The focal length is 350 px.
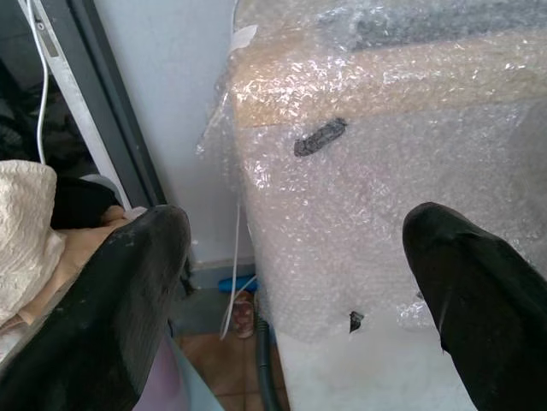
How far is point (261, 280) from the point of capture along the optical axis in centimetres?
46.8

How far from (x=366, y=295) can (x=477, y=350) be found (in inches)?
14.30

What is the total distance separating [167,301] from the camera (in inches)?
3.41

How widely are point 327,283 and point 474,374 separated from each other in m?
0.36

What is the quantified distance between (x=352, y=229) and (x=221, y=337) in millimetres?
817

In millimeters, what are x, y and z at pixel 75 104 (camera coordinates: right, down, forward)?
(-463, -232, 796)

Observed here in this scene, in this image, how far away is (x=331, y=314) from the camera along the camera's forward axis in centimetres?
45.8

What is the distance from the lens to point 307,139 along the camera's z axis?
328 millimetres

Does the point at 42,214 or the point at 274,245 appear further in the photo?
the point at 274,245

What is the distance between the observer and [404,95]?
11.78 inches

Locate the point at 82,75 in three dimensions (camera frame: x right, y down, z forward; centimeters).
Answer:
(-42.4, -28.2, 75.4)

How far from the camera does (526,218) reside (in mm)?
345

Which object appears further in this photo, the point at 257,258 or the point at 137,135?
the point at 137,135

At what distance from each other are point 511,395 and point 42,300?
0.36m

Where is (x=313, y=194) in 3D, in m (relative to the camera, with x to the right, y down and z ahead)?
(0.038, -0.010, 0.358)

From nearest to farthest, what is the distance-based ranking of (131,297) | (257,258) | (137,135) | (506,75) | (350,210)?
(131,297) → (506,75) → (350,210) → (257,258) → (137,135)

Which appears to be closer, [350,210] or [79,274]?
[79,274]

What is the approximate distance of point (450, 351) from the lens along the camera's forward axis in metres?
0.08

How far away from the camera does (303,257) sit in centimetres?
40.7

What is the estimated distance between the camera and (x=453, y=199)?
341mm

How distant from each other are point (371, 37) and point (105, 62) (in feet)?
2.20

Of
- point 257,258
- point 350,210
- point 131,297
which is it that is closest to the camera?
point 131,297

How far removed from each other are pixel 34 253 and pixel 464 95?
1.273 feet
